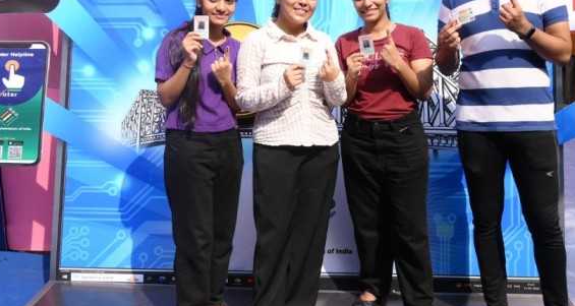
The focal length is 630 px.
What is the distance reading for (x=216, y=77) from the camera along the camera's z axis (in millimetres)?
2586

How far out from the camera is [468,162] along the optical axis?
2.63 meters

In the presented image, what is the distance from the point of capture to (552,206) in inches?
101

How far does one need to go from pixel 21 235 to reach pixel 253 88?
2259 mm

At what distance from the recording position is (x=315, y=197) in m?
2.66

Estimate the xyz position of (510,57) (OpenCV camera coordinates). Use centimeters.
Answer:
(89, -38, 247)

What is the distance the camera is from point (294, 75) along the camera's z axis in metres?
2.39

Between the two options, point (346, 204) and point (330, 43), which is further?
point (346, 204)

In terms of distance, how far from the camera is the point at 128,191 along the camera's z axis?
3447mm

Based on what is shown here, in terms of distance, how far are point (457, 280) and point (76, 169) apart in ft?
6.89

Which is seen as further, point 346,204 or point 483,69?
point 346,204

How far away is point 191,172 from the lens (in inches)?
102

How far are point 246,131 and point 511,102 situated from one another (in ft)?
4.63

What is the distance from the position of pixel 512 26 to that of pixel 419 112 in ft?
2.28

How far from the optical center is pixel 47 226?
3.97 m

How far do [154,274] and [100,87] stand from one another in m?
1.05

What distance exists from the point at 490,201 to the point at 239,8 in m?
1.62

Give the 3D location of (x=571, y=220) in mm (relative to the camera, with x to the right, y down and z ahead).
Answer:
(1999, 469, 4419)

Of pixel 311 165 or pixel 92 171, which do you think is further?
pixel 92 171

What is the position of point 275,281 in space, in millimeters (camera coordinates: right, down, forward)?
(-50, 538, 2713)

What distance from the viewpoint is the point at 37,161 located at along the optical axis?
3.25 meters
